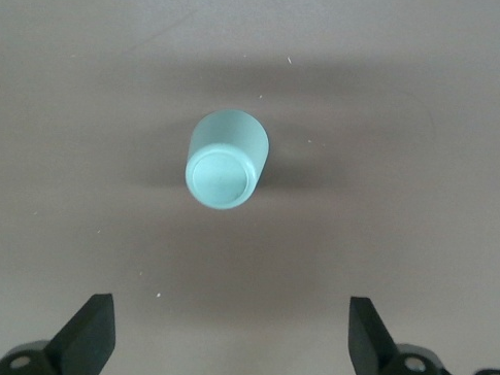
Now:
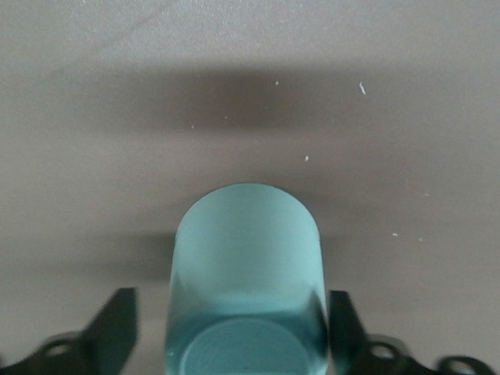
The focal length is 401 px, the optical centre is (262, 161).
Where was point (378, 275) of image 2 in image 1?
[301, 163]
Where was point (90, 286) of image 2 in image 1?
[145, 163]
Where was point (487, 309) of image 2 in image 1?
[363, 186]
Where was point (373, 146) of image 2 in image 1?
[295, 90]
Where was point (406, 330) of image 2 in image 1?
[318, 196]
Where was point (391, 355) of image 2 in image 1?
on the gripper
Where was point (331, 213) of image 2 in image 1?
[274, 126]
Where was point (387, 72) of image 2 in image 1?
[301, 50]
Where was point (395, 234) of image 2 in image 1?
[309, 139]
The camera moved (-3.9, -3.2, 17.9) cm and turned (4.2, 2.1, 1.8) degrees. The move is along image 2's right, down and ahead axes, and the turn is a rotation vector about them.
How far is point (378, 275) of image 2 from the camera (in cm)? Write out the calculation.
Same point in image 1: (301, 163)
Lens distortion: small
Without the rotation = (301, 163) rotated by (-4.2, -2.1, -1.8) degrees = (287, 191)
Disparity in x = 287 - 378 = -91 px
Pixels from centre = 287 - 262 = 25 px
Depth = (focal length · move right - pixels from centre · move ahead) / disparity = (401 · (-3.9) - 25 · 17.9) / (-91) = (-1563.9 - 447.5) / (-91) = -2011.4 / (-91) = 22.1 cm
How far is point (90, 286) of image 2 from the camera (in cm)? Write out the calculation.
Same point in image 1: (145, 163)
Lens distortion: small
Without the rotation = (145, 163) rotated by (-4.2, -2.1, -1.8) degrees = (129, 197)
Disparity in y = 197 - 286 = -89 px
Pixels from centre = 197 - 161 = 36 px
Depth = (focal length · move down - pixels from centre · move ahead) / disparity = (401 · (-3.2) - 36 · 17.9) / (-89) = (-1283.2 - 644.4) / (-89) = -1927.6 / (-89) = 21.7 cm
